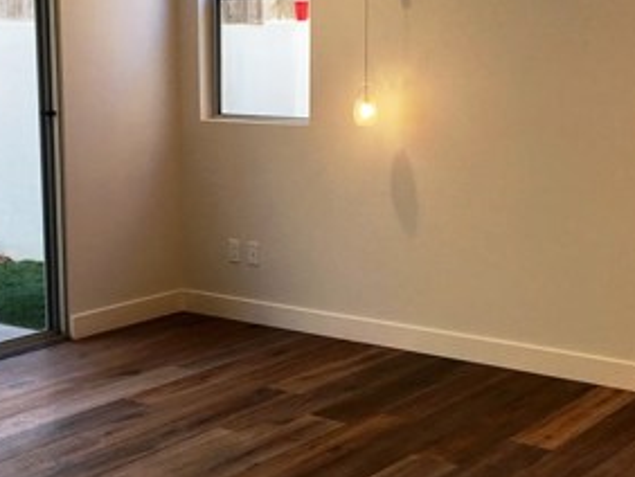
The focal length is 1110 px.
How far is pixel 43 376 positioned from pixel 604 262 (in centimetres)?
244

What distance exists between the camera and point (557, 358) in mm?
4806

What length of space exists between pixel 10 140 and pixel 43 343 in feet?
3.24

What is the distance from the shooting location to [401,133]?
16.7 ft

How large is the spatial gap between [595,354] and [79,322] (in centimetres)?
246

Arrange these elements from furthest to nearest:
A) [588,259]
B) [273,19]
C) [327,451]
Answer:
[273,19], [588,259], [327,451]

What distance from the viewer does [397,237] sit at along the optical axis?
519cm

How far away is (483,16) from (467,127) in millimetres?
479

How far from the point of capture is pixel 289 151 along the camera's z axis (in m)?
5.48

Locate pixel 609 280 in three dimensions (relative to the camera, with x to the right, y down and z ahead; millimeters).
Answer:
(1206, 172, 4625)

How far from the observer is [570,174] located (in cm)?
464

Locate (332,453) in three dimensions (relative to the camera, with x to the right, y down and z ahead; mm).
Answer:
(51, 756, 3906)

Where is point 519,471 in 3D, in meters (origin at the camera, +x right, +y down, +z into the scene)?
(0.67, 0.78, 3.74)

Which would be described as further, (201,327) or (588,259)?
(201,327)

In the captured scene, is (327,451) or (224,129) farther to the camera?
(224,129)

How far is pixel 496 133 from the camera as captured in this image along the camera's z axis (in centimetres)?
481

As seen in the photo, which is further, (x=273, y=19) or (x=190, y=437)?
(x=273, y=19)

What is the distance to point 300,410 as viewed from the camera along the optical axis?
14.3 ft

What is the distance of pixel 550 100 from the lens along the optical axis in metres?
4.64

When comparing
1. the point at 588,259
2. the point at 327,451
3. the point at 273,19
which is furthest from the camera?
the point at 273,19

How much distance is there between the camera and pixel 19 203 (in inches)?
206

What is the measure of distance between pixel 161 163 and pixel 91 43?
778mm

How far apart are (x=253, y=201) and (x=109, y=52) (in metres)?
1.03
